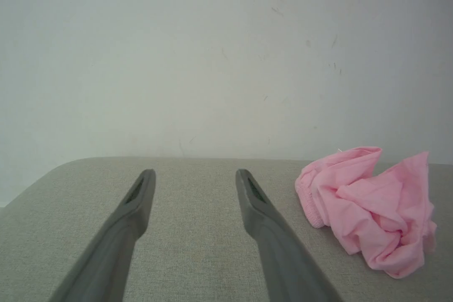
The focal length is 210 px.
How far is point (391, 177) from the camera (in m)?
0.24
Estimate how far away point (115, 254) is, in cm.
6.3
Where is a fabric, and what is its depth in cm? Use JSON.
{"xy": [195, 263], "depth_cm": 23.6}
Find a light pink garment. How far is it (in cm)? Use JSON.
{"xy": [374, 209], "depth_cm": 21.7}
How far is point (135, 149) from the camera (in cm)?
65.2
